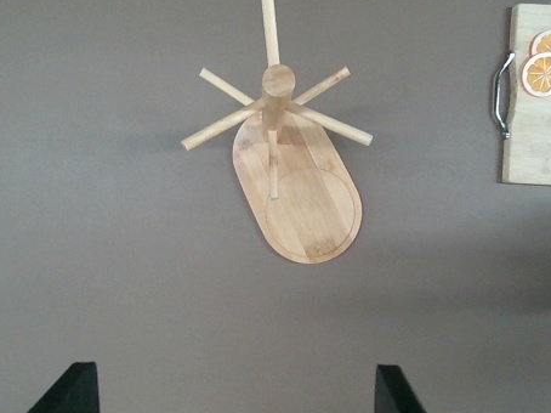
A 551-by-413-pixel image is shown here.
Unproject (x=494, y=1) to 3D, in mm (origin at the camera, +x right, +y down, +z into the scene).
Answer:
(297, -277, 644)

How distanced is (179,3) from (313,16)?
0.181 meters

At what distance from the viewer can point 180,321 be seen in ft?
2.076

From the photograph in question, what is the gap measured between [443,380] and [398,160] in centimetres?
31.0

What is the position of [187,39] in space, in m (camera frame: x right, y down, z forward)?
(-0.118, -0.223, 0.628)

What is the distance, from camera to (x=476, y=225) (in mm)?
648

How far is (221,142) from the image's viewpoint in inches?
24.88

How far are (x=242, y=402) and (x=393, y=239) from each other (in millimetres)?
304

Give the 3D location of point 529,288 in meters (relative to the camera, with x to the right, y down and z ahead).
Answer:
(0.352, 0.114, 0.652)

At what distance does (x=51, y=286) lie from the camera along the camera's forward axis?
2.051 ft

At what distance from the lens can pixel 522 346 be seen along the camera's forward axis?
653 mm

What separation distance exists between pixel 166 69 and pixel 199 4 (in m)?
0.098

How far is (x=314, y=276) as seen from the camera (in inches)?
25.18

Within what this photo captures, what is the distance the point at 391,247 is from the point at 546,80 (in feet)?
0.983

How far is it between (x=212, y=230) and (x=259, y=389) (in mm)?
227

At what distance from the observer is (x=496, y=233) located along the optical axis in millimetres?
649

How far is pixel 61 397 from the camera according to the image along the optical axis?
124mm

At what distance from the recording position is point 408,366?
647 millimetres
